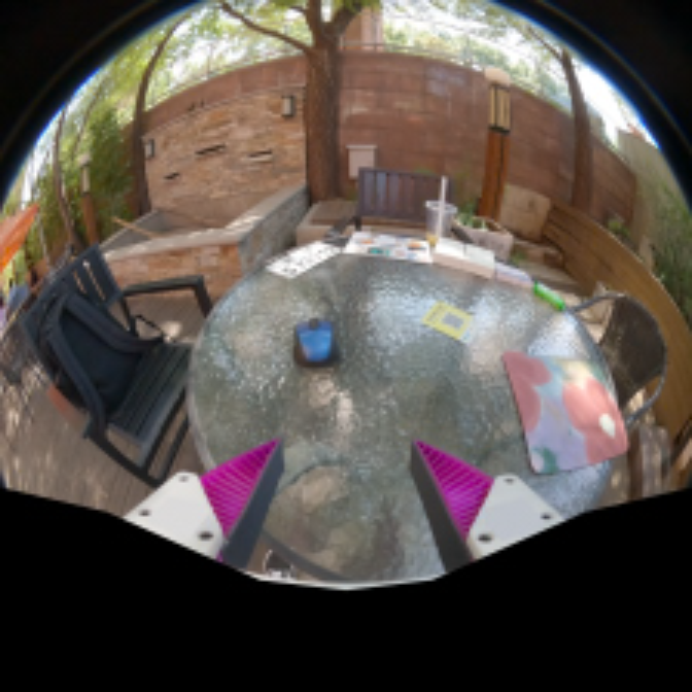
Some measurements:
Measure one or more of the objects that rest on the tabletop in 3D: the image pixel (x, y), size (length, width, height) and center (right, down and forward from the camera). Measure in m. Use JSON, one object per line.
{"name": "blue computer mouse", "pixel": [313, 341], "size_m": [0.061, 0.054, 0.034], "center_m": [-0.040, -0.002, 0.364]}

